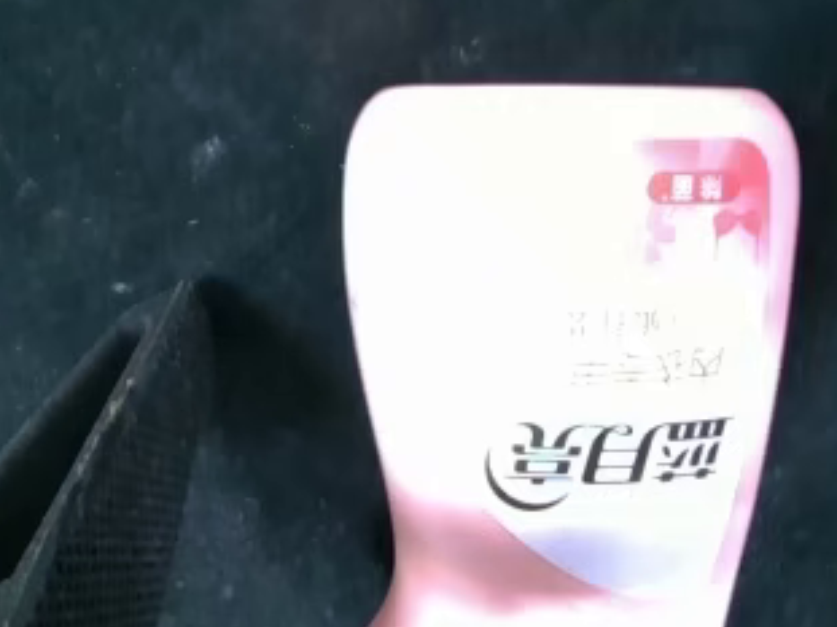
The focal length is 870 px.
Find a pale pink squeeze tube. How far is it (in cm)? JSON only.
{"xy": [574, 213], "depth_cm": 9.0}
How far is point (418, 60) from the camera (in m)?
0.108
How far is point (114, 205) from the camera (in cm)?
11.0
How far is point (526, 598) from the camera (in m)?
0.104
